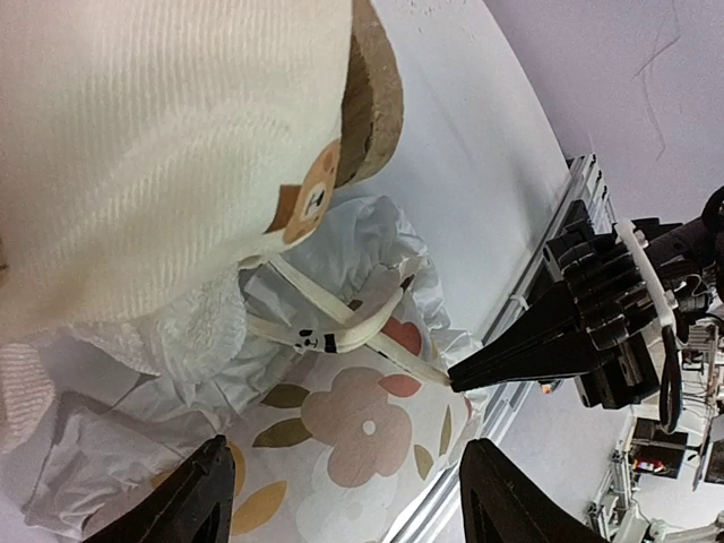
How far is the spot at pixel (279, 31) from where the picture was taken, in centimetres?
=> The distance between the camera and the spot at pixel (279, 31) comes out to 6.1 centimetres.
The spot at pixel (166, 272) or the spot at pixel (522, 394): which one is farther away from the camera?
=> Of the pair the spot at pixel (166, 272) and the spot at pixel (522, 394), the one farther out is the spot at pixel (522, 394).
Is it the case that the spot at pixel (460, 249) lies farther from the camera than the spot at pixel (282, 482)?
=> Yep.
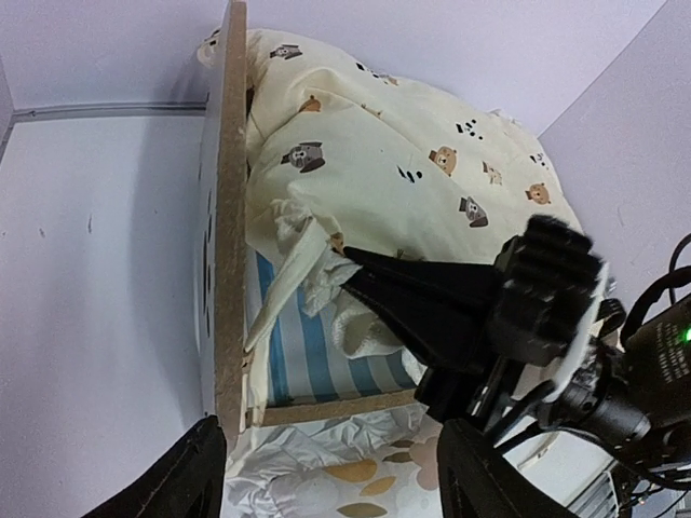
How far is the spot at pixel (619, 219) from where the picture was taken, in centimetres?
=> The distance between the camera and the spot at pixel (619, 219) comes out to 67.5 centimetres.
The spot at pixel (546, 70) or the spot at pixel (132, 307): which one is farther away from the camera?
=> Of the pair the spot at pixel (546, 70) and the spot at pixel (132, 307), the one farther out is the spot at pixel (546, 70).
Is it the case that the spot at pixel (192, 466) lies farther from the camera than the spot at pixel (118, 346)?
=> Nope.
